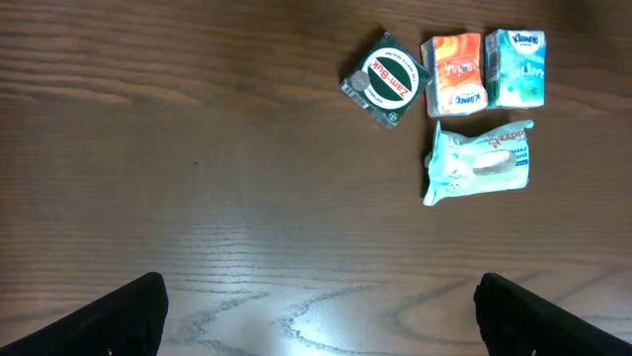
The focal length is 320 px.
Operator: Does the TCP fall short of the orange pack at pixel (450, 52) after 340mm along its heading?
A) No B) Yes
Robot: A
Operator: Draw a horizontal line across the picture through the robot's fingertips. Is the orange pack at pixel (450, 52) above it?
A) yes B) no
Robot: A
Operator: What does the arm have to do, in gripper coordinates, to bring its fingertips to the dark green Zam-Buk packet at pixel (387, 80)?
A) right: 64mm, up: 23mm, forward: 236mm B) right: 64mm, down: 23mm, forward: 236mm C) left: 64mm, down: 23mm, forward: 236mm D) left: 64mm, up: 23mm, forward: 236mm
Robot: A
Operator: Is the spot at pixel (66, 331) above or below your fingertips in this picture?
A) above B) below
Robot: B
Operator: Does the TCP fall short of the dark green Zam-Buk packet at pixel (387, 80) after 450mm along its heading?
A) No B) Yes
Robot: A
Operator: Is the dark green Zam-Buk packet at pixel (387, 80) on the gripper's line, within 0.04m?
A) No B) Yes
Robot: A
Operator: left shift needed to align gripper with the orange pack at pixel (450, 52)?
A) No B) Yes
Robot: A
